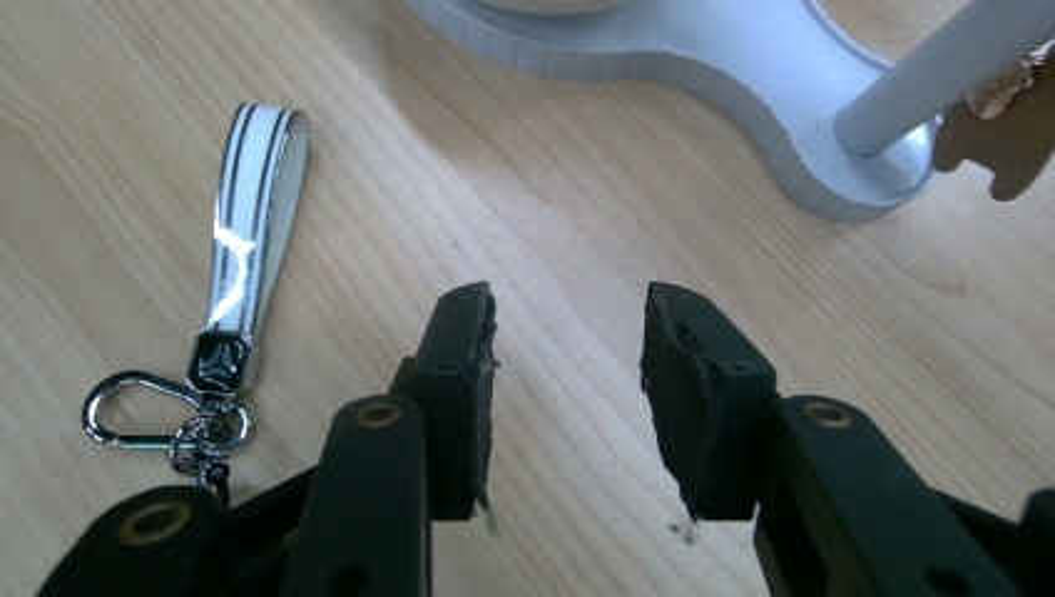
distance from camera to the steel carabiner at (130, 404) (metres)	0.16
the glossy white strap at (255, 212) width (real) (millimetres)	20
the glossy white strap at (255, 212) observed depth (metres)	0.16
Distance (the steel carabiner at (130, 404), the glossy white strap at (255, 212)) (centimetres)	7
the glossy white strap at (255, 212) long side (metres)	0.07
